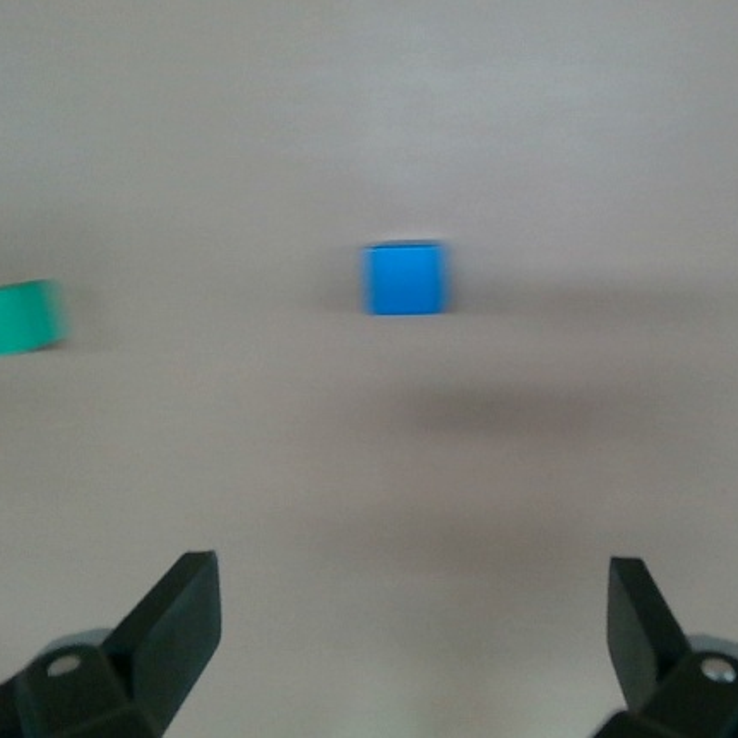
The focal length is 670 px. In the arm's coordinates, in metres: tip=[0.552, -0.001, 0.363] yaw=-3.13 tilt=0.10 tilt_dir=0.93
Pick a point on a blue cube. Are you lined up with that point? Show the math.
Blue cube: at (403, 271)
Going straight down, the gripper lands at: (474, 314)
Gap right in the image ≈ -0.049 m
Gap up in the image ≈ 0.039 m
Image right, in the arm's axes = (cos(yaw), sin(yaw)) = (cos(-3.13), sin(-3.13)) = (-1.000, -0.012)
Image up, in the arm's axes = (-sin(yaw), cos(yaw)) = (0.012, -1.000)
Move = gap right · image right + gap up · image up = -0.049 · (-1.000, -0.012) + 0.039 · (0.012, -1.000) = (0.049, -0.038) m
New position = tip + move = (0.552, -0.001) + (0.049, -0.038) = (0.601, -0.039) m
Distance to move = √(0.049² + (-0.038)²) = 0.062 m
Lined up (within 0.02 m)? 0.062 ≥ 0.02, so no
